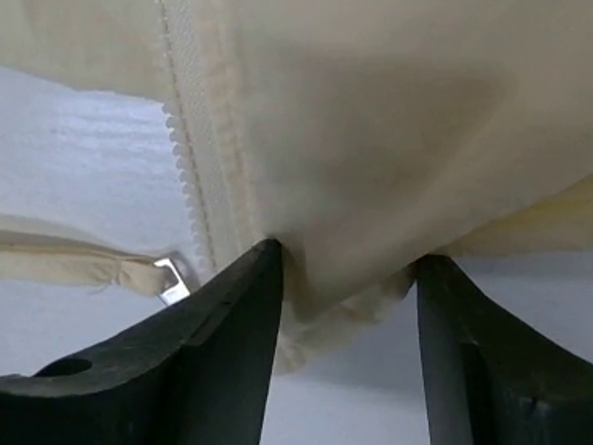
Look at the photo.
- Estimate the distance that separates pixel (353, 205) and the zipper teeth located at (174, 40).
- Approx. 5.0 cm
